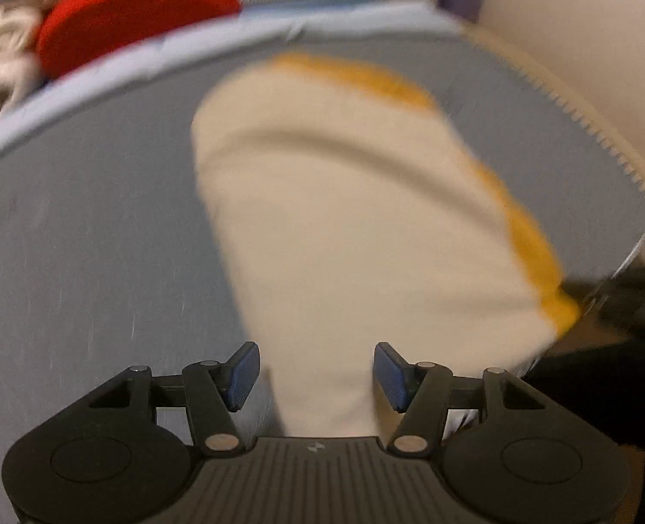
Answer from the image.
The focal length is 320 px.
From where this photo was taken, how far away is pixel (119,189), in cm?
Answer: 35.9 cm
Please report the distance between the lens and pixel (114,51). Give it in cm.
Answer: 59.8 cm
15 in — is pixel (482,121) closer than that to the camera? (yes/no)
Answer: no
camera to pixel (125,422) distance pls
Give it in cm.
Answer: 6.0 cm
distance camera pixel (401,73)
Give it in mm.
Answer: 598 mm
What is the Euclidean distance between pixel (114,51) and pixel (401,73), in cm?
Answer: 73.2 cm
